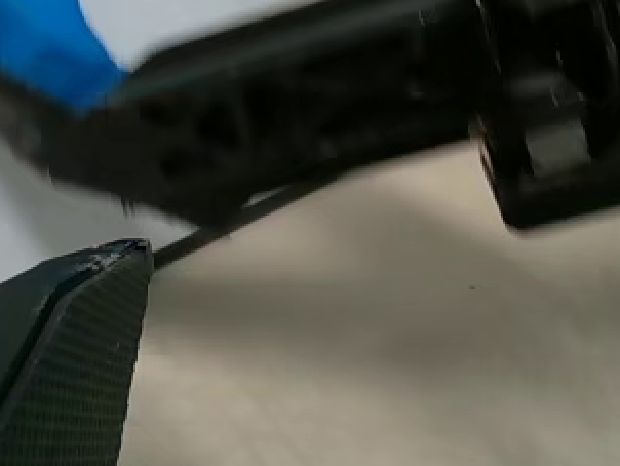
Question: Could you tell me how far apart the surface at column 368, row 343 and the surface at column 395, row 255 really are?
Answer: 0.050 m

Question: Depth check: is the surface at column 66, row 434 in front of the surface at column 368, row 343 from the camera's point of view? Yes or no?
Answer: yes

Question: I need the depth offset of the surface at column 395, row 255 relative to the surface at column 499, row 109, please.
Answer: 0.128 m

Question: The surface at column 91, row 421 — depth?
Answer: 0.083 m

